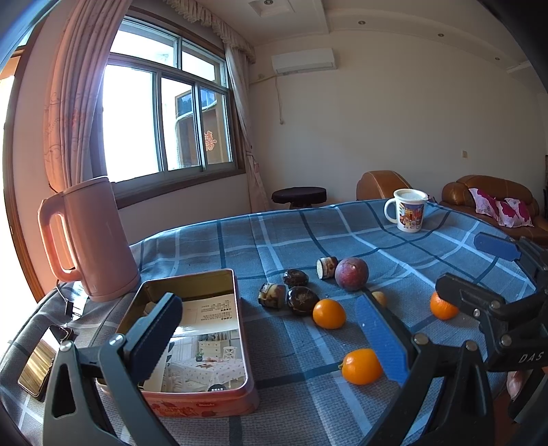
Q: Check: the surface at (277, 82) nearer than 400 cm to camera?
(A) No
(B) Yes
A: (B) Yes
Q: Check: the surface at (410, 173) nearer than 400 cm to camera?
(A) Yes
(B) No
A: (A) Yes
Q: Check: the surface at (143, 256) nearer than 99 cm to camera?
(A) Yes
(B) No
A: (A) Yes
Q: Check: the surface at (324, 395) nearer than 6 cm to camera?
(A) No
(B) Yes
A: (A) No
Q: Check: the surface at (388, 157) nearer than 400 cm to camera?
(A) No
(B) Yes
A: (B) Yes
